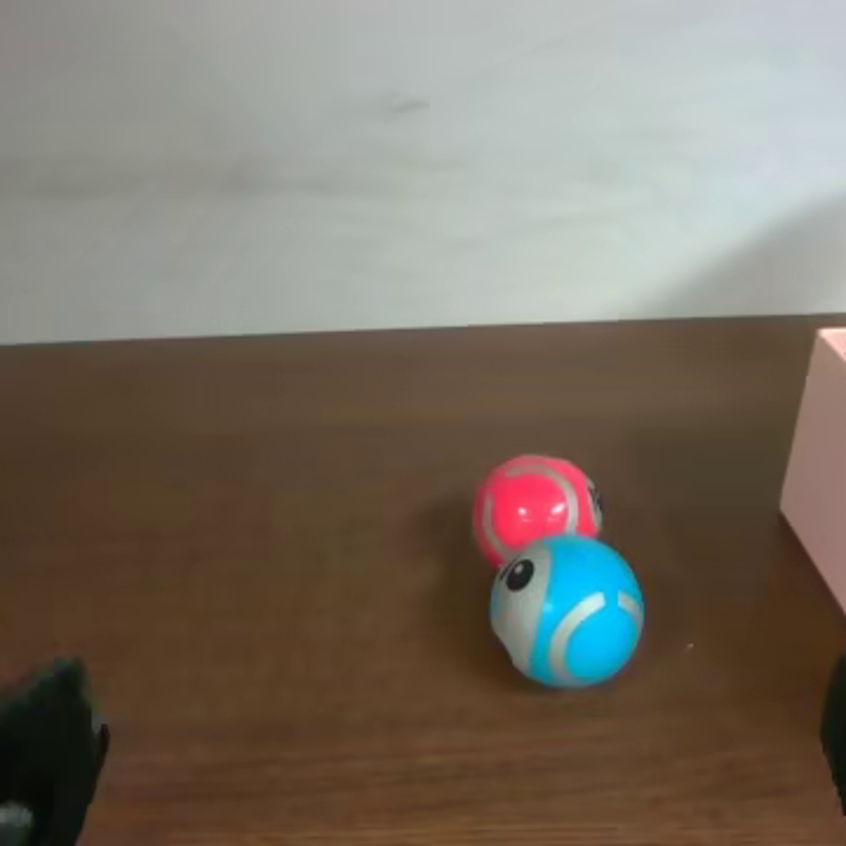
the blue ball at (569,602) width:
5.6 centimetres
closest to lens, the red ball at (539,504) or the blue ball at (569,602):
the blue ball
